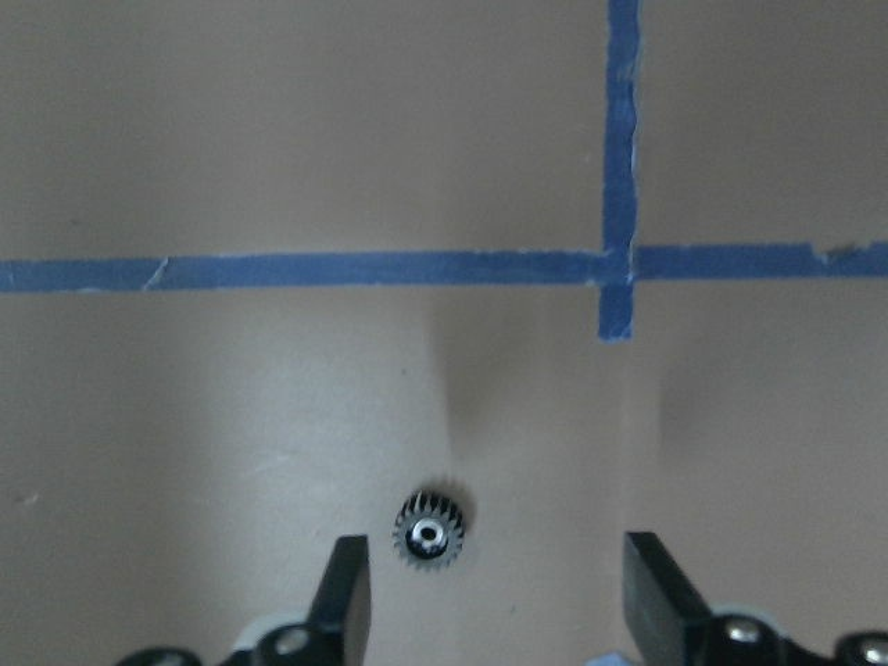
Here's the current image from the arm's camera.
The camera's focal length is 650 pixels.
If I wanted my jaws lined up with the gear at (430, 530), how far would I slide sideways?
I'd say 1.7 centimeters to the left.
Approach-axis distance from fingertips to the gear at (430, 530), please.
About 4.1 centimeters.
